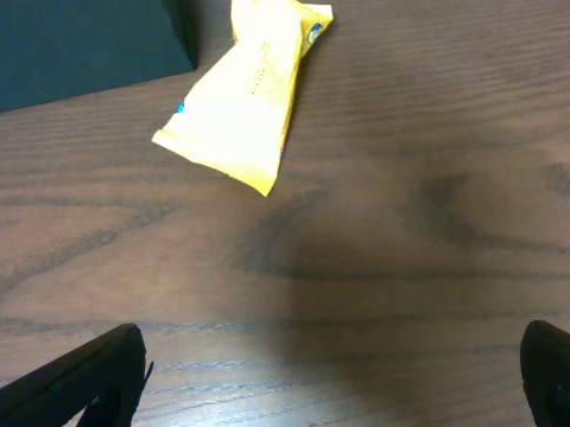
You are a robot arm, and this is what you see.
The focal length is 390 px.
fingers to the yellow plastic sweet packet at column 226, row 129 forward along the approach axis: 13 cm
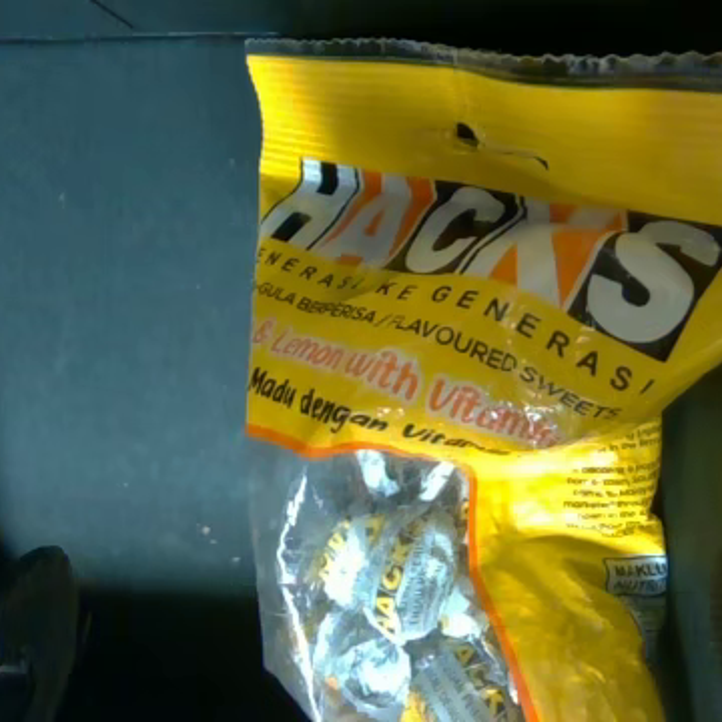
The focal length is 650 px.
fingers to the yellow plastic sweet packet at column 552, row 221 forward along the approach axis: 3 cm
